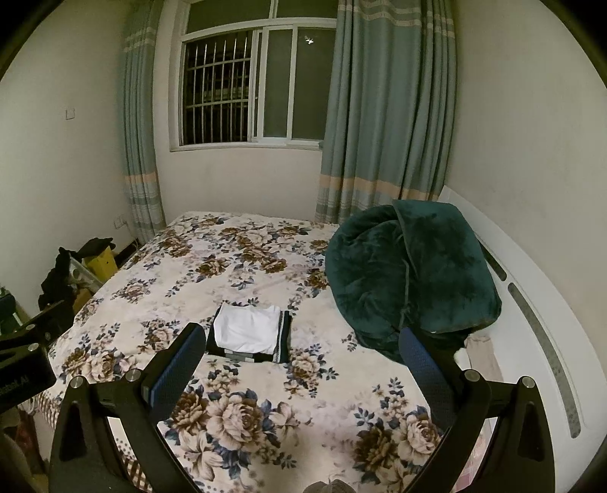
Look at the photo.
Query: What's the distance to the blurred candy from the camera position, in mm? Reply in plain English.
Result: This image doesn't seem to have a blurred candy in it.
